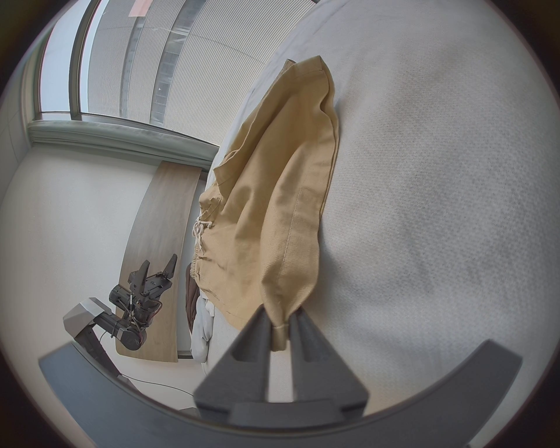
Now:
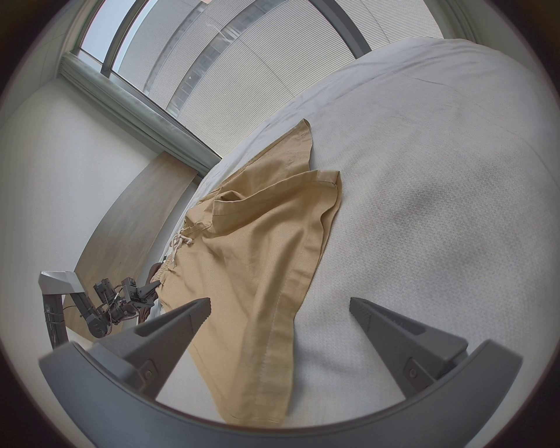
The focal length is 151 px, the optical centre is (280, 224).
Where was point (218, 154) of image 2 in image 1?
[215, 144]
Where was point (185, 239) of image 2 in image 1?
[205, 224]
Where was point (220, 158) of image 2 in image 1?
[218, 147]
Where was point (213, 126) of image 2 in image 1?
[199, 118]
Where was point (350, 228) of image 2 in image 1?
[390, 106]
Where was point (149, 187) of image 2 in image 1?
[161, 198]
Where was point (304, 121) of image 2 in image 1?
[288, 61]
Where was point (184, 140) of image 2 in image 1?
[177, 143]
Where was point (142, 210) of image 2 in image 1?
[162, 221]
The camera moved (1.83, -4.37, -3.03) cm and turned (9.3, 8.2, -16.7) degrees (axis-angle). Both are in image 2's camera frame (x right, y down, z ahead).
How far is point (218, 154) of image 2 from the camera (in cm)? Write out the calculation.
Match in image 1: (215, 144)
Lens distortion: too large to triangulate
Estimated depth ≈ 127.9 cm
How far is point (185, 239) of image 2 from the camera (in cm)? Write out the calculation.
Match in image 1: (205, 224)
Lens distortion: too large to triangulate
Estimated depth ≈ 36.6 cm
